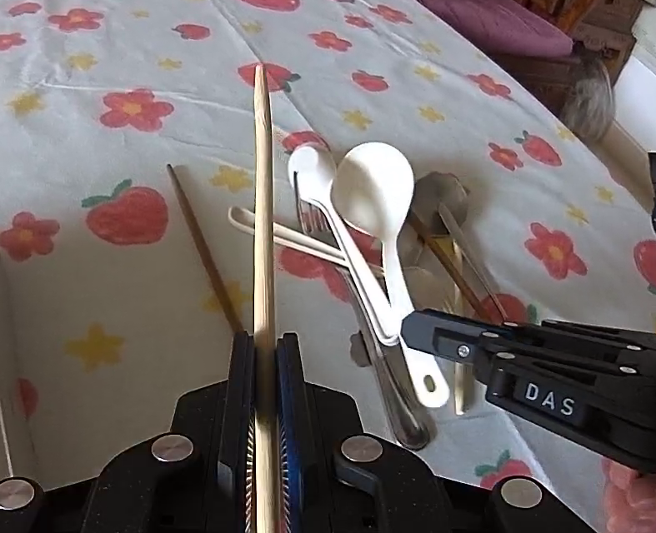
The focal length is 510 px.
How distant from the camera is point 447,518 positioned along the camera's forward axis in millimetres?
67

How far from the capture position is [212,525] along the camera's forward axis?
6.9 centimetres

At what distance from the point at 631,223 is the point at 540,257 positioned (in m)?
0.158

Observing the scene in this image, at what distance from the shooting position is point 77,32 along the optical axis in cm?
39.6

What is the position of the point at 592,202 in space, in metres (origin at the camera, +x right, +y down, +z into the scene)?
(0.250, -0.054, 0.435)

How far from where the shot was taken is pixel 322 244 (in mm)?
295

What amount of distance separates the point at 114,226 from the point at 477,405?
0.226m

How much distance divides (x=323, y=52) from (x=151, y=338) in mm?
353

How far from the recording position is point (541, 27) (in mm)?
1070

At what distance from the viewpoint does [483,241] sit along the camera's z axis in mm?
353

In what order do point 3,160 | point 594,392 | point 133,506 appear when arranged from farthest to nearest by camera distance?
point 3,160 > point 594,392 > point 133,506

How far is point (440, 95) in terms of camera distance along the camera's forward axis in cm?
47.9

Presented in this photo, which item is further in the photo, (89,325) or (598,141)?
(598,141)

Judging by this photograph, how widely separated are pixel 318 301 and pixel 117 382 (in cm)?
11.5

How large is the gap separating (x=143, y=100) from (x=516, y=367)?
31.6 centimetres

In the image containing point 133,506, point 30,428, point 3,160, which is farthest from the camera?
point 3,160

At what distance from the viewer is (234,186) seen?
0.321 m

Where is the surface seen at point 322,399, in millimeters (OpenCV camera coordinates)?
(-1, 26, 99)

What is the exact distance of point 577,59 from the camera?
1186 millimetres

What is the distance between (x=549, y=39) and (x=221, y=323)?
3.713 feet

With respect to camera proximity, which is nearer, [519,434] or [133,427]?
[133,427]

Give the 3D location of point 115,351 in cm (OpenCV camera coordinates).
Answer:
(-10.0, 4.2, 22.8)
